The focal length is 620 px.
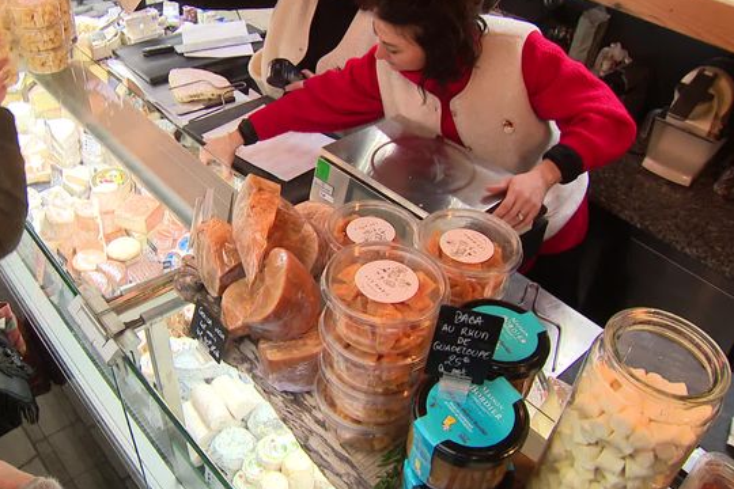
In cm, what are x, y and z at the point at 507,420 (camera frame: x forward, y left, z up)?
(69, -16, -19)

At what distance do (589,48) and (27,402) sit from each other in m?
2.62

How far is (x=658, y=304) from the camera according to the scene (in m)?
2.65

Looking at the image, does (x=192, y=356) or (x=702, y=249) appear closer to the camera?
(x=192, y=356)

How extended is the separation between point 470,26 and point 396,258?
3.30 feet

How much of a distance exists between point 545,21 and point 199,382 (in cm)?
239

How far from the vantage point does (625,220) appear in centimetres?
251

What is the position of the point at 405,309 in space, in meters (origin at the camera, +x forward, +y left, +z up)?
(0.79, -0.05, -0.08)

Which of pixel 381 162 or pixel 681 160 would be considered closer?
pixel 381 162

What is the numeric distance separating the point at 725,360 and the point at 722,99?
209 centimetres

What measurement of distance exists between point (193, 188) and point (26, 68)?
87cm

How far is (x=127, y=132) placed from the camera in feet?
5.15

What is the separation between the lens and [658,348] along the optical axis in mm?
722

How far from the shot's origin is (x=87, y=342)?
1181mm

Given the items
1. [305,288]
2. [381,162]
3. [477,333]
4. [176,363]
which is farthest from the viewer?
[381,162]

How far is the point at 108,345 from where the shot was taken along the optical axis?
1.00 meters

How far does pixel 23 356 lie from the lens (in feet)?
6.48

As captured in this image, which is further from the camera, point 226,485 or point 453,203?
point 453,203

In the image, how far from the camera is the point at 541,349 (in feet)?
2.59

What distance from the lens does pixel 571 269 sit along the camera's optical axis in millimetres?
2127

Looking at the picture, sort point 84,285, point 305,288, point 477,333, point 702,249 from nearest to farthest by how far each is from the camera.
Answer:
point 477,333 → point 305,288 → point 84,285 → point 702,249

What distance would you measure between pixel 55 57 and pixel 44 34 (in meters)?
0.08

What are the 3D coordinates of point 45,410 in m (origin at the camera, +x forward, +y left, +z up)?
(2.23, 1.16, -0.60)
